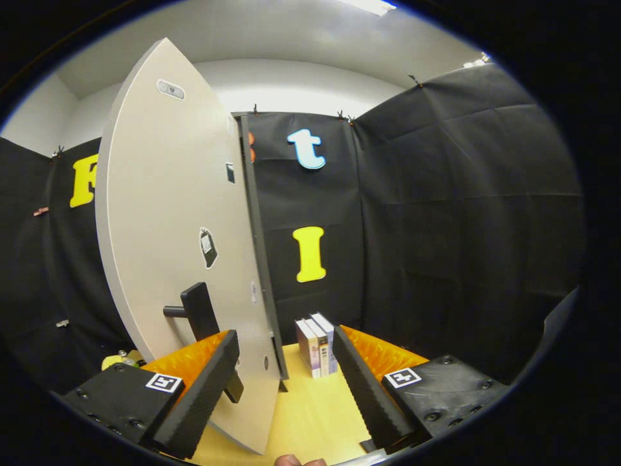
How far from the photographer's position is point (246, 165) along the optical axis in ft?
1.216

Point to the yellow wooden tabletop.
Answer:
(310,408)

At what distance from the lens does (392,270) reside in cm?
92.3

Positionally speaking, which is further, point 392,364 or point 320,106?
point 320,106

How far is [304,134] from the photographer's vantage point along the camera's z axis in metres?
0.924

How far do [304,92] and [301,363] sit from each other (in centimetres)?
147.4

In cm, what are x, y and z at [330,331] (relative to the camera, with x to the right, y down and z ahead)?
(6.4, 31.7, 53.9)

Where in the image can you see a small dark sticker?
[208,247]

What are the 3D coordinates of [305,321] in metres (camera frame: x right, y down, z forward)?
(-0.009, 0.336, 0.645)

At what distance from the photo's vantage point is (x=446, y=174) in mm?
622

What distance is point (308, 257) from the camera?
3.178ft

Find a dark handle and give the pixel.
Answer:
(200, 314)

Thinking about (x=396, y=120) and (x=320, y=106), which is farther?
(x=320, y=106)

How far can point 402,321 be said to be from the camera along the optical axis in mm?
865

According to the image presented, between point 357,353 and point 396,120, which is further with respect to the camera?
point 396,120

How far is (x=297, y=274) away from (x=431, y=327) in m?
0.683

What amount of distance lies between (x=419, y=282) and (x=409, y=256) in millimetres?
133

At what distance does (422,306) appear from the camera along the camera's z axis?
772 mm

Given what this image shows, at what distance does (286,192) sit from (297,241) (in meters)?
0.256

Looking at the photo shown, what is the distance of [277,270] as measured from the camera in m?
0.923
